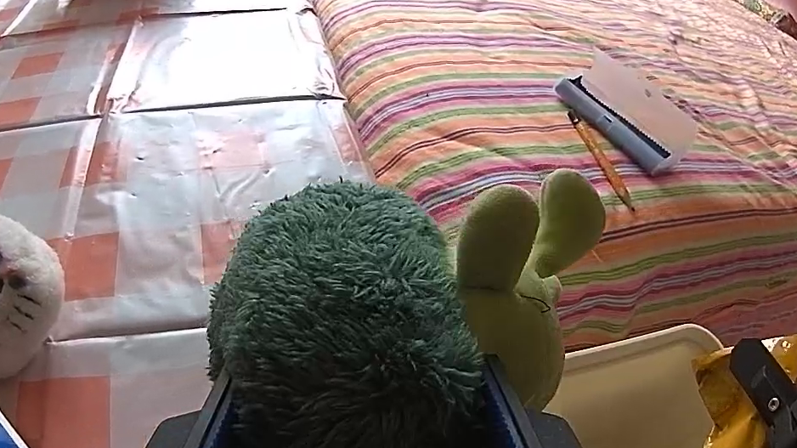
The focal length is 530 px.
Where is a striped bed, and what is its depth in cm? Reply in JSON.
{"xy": [754, 195], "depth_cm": 46.8}
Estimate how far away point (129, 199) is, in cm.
35.3
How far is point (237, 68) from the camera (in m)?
0.509
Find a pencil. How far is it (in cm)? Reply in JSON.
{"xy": [601, 158], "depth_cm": 44.9}
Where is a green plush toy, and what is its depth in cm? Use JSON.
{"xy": [358, 383], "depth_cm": 9.8}
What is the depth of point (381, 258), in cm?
11.3
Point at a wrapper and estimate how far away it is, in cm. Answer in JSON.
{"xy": [741, 409], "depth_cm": 17.2}
